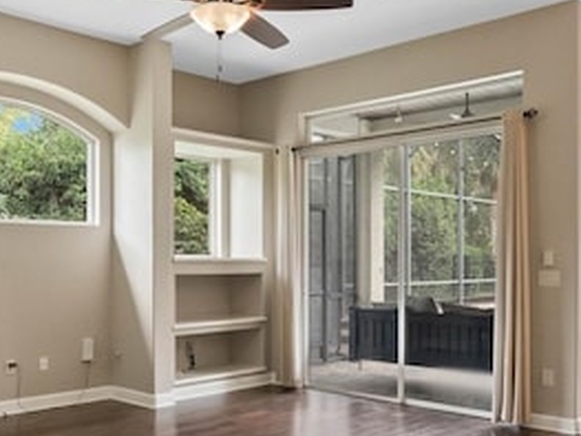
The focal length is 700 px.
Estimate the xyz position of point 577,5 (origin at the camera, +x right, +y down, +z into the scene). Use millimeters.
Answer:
(2095, -1535, 5481)

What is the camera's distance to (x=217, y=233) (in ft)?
25.0

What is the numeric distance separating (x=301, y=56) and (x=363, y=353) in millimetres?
2891

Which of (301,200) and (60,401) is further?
(301,200)

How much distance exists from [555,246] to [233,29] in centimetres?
303

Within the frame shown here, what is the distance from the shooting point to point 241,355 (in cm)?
745

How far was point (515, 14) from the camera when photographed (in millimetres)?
5769

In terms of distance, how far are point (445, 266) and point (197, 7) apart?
11.2 ft

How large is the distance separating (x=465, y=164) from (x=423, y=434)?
2.35 metres

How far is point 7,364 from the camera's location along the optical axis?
18.5 ft

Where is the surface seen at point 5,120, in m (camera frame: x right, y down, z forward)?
(-2.42, -0.81, 5.93)

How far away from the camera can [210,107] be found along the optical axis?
7.54 meters

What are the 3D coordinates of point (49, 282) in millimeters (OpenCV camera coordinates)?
(-2100, 565, 5984)

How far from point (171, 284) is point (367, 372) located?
2.11m

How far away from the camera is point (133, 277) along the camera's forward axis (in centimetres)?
627

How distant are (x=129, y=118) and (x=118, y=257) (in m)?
1.27

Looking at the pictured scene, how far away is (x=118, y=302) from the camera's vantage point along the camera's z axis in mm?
6402

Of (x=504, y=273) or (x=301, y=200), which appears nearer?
(x=504, y=273)

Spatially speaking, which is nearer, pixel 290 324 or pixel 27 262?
pixel 27 262

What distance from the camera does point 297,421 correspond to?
5.62 meters

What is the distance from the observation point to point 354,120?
7034 millimetres
